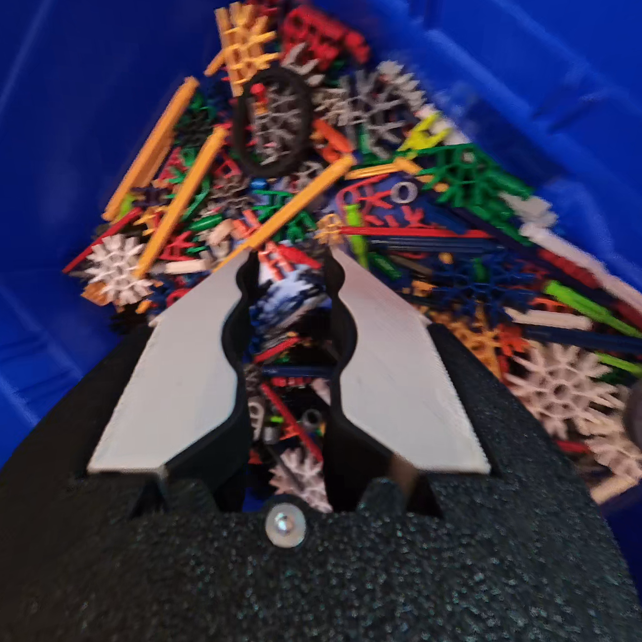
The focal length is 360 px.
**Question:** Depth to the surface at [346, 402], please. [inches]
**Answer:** 3.0 inches

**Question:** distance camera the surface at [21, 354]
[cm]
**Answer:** 15.5 centimeters

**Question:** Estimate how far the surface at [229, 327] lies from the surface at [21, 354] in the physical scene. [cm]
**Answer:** 12.7 centimeters

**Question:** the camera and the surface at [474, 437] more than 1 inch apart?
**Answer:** yes

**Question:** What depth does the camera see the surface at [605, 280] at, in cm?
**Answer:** 14.2 centimeters

